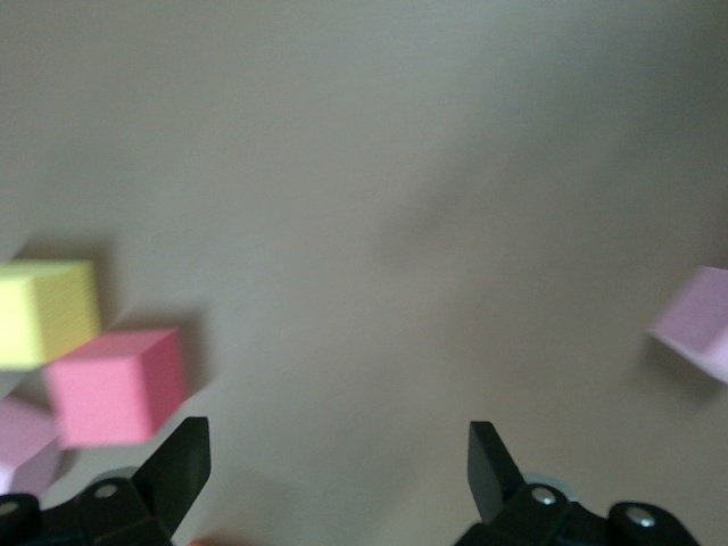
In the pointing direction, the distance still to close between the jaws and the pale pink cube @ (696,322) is 143 millimeters.
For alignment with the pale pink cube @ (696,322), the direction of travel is right.
